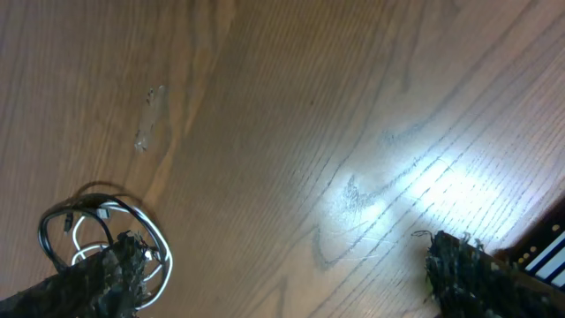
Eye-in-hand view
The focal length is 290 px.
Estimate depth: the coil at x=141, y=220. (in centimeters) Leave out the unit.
35.3
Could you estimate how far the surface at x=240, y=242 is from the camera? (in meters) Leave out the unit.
0.351
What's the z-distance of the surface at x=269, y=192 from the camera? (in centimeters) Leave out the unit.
32.5
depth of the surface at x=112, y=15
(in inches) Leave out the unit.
11.1
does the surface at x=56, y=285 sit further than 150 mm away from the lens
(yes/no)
no
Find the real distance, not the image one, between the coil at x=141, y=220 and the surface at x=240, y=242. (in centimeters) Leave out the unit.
12.6
